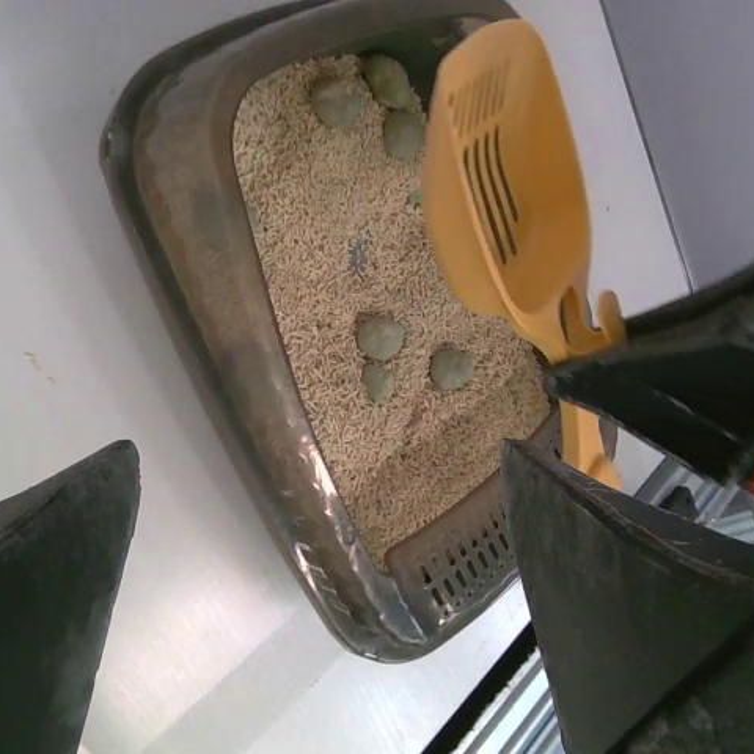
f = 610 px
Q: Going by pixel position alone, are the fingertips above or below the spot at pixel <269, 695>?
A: Above.
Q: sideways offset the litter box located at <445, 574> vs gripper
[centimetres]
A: Right: 7.1 cm.
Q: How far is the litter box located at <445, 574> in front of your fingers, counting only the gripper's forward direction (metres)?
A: 0.057 m.
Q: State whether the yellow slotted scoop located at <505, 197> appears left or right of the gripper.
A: Right.
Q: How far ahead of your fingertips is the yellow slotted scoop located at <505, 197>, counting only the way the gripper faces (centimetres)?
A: 15.8 cm.
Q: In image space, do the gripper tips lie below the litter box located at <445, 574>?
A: No.
